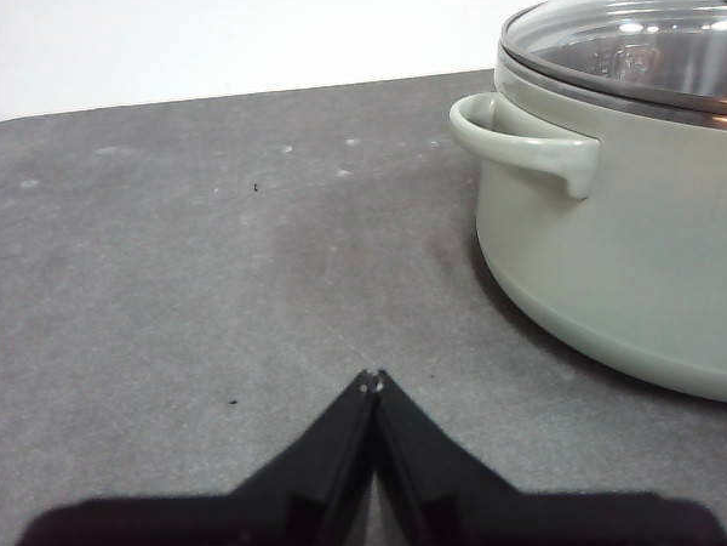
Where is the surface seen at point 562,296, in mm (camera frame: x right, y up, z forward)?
(90, -11, 248)

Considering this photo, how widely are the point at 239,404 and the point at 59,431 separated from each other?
8.5cm

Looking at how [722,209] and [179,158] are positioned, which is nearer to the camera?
[722,209]

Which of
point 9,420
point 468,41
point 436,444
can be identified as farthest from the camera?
point 468,41

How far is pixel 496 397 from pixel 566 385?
0.036 m

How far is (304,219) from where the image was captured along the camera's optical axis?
0.428 meters

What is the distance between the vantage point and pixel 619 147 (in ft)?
0.659

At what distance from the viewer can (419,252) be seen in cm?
37.7

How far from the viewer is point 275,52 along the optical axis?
0.694 meters

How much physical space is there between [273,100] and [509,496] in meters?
0.675

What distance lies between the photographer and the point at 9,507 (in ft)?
0.769

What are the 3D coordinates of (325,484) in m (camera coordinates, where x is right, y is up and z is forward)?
(-0.006, -0.031, 0.080)

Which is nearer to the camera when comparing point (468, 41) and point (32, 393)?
point (32, 393)

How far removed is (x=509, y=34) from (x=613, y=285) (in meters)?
0.143

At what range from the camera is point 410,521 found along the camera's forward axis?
0.263ft

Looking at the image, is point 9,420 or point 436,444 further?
point 9,420

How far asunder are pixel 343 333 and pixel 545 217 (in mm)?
131

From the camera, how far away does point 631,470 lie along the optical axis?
22.9 cm

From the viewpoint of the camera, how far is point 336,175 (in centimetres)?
49.0

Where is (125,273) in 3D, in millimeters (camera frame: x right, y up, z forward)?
(-162, 0, 378)

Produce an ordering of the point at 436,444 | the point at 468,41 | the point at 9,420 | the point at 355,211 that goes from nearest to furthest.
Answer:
the point at 436,444, the point at 9,420, the point at 355,211, the point at 468,41

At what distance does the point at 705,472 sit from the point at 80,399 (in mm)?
291

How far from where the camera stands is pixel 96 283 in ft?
1.215
